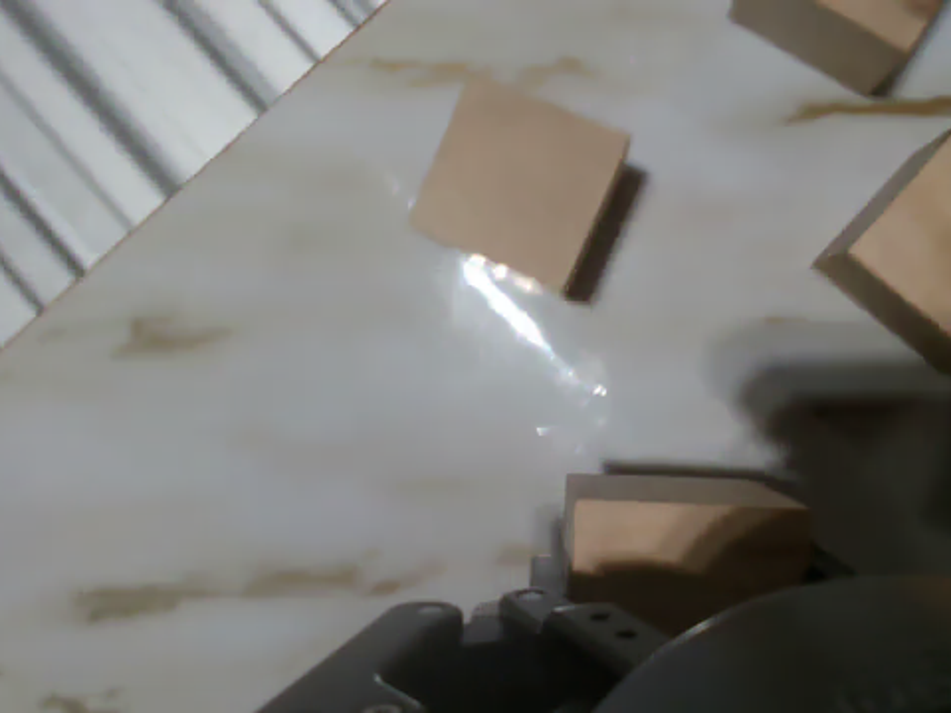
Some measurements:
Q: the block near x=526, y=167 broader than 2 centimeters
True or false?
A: true
